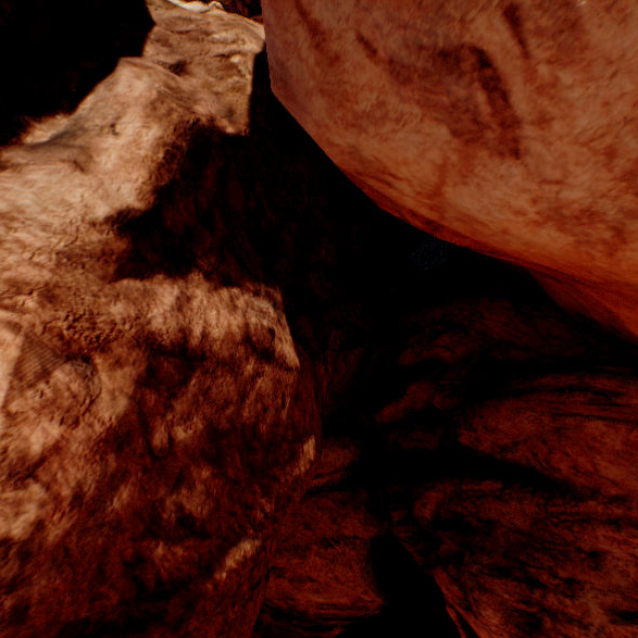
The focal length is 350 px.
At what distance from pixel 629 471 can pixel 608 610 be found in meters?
2.29

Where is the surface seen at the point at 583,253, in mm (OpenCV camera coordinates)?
(2683, -660, 3525)

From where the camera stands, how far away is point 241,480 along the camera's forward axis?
5.47 meters

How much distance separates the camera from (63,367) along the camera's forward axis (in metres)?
3.53

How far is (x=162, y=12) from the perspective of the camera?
7406 millimetres

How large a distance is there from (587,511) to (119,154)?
9.46 meters

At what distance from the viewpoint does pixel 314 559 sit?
11442 millimetres

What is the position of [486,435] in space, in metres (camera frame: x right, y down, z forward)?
(3.60, 2.51, 7.45)

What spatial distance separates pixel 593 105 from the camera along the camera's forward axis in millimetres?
2744

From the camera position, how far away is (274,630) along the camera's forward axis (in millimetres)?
11948

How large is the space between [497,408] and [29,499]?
306 inches

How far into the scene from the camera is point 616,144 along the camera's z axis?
9.30 ft

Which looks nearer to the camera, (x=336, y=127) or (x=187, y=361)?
(x=336, y=127)

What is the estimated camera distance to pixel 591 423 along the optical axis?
653 cm

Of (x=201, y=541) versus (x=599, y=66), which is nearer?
(x=599, y=66)

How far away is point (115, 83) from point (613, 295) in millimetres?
7863

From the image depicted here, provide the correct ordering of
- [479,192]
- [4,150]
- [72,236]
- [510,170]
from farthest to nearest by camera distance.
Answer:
[4,150] → [72,236] → [479,192] → [510,170]

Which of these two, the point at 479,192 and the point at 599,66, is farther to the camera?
the point at 479,192

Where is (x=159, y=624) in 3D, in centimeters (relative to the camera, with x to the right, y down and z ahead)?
(-195, 373, 423)

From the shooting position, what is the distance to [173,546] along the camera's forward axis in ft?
14.1

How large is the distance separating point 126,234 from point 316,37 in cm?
324

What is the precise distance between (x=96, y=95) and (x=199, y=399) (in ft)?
15.6

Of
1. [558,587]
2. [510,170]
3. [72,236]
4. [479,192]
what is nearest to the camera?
[510,170]
